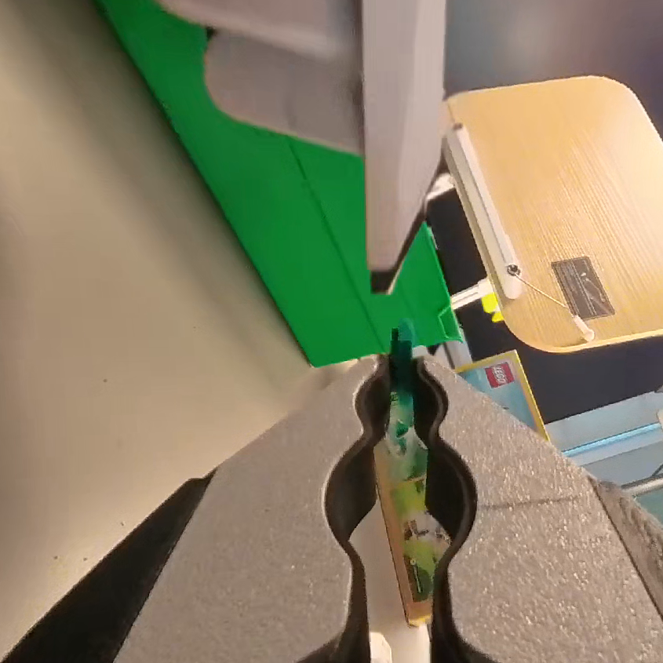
Question: From the camera, how far is the spot at pixel (220, 376)? Tell me briefly.
Answer: Close to 10.9 inches.

Question: How far apart are the spot at pixel (158, 617) and the spot at pixel (220, 376) in real space, point to point? Tell me briefly.
Answer: Looks like 8.1 inches.

Question: Is it the spot at pixel (419, 305) or the spot at pixel (56, 112) that's closer to the camera? Tell me briefly.
Answer: The spot at pixel (56, 112), it seems.

Question: depth check: the spot at pixel (253, 449) vs the spot at pixel (286, 384), which is farther
Answer in a sentence.
Answer: The spot at pixel (286, 384) is more distant.

Question: What depth does the camera see the spot at pixel (158, 617) at? Tell me briefly.
Answer: 2.9 inches or so.

Question: Tell me how far into the scene the spot at pixel (481, 460) sits, measured from the camera. Tell me briefly.
Answer: Maybe 3.8 inches.

Question: Now find how far the spot at pixel (56, 112) is from the spot at pixel (419, 305). Tell me briefly.
Answer: 8.8 inches or so.

